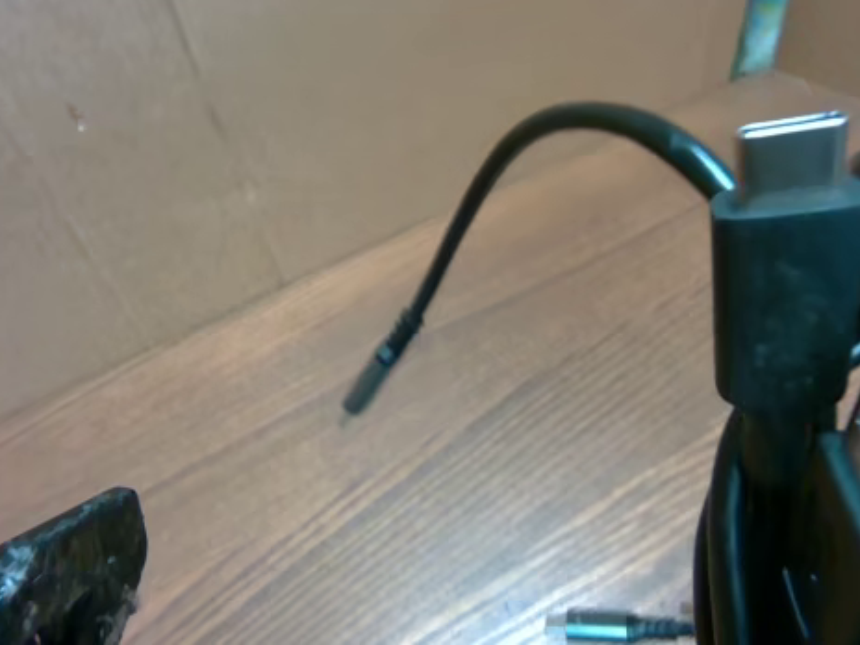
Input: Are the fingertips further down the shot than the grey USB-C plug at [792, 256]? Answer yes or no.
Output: yes
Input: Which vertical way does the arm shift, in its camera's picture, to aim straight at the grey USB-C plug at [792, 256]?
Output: up
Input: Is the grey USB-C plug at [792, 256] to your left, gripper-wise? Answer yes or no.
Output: no
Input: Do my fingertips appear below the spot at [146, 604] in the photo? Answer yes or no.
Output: no
